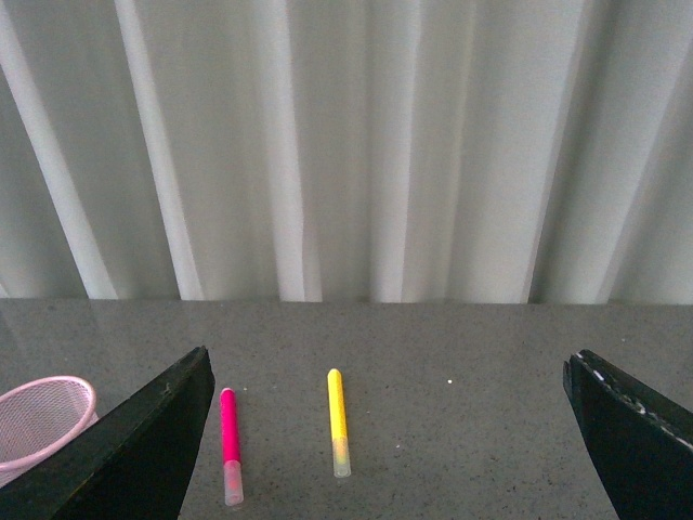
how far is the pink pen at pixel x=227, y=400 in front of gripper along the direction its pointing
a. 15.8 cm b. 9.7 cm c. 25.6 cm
c
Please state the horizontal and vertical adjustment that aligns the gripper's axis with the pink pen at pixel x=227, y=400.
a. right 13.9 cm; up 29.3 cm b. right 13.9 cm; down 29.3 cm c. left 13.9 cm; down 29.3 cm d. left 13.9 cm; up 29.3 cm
c
